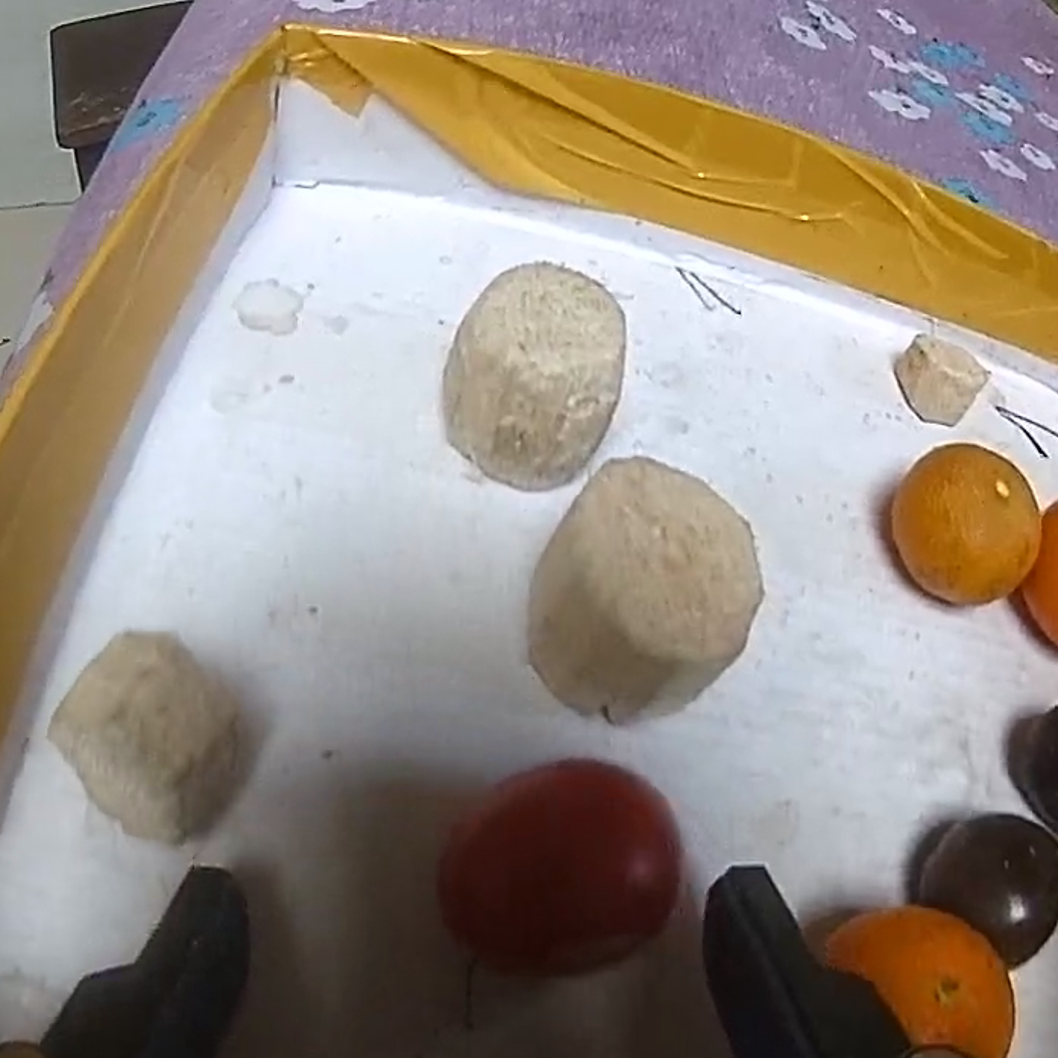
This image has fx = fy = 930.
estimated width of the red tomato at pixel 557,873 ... 3.2 centimetres
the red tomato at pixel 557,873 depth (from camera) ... 10.9 centimetres
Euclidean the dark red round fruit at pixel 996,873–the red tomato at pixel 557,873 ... 7.5 centimetres
